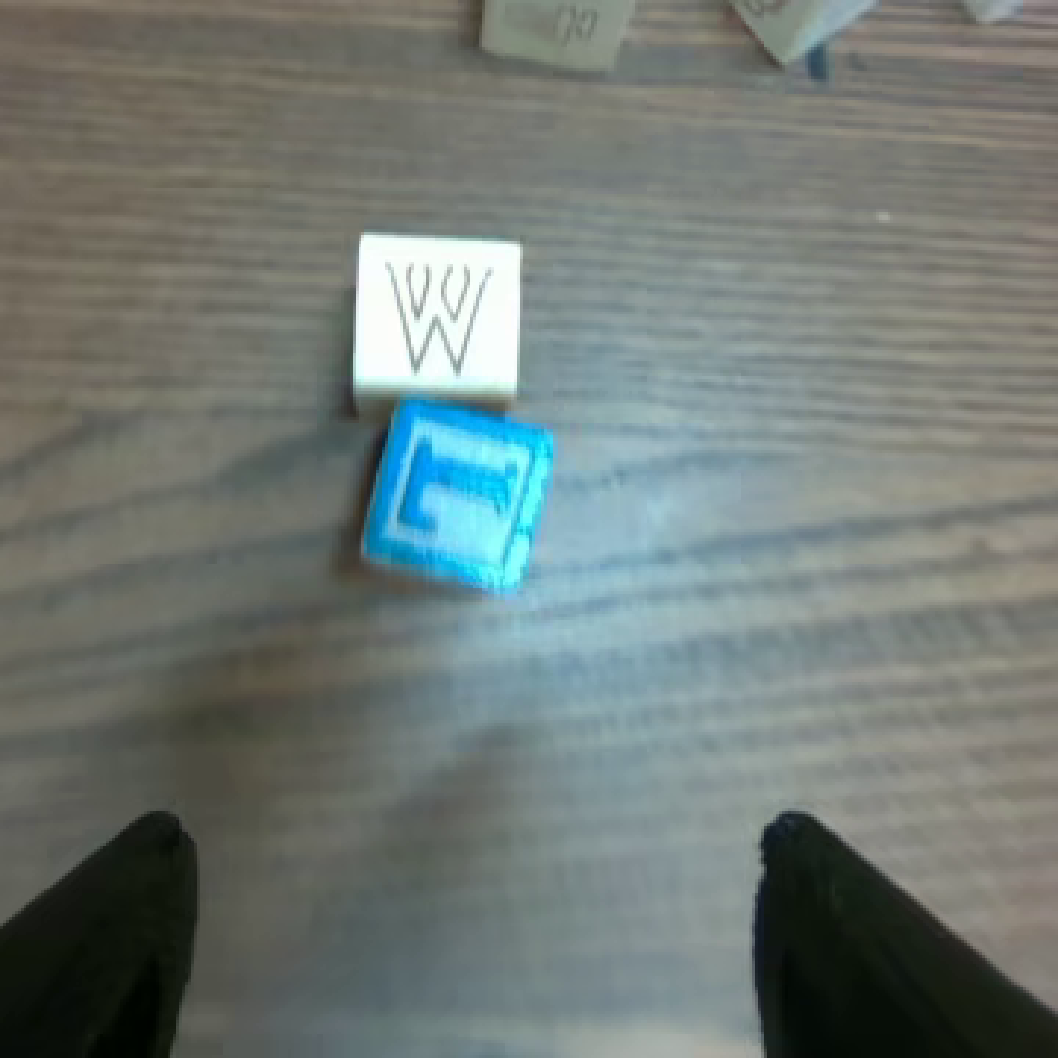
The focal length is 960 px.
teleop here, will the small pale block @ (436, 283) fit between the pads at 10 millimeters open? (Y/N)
N
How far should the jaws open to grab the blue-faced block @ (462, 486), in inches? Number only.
1.2
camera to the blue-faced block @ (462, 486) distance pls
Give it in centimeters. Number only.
17.3
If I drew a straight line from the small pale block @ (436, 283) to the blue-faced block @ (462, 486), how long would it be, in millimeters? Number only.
38
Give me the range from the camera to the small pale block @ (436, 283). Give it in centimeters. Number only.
17.6
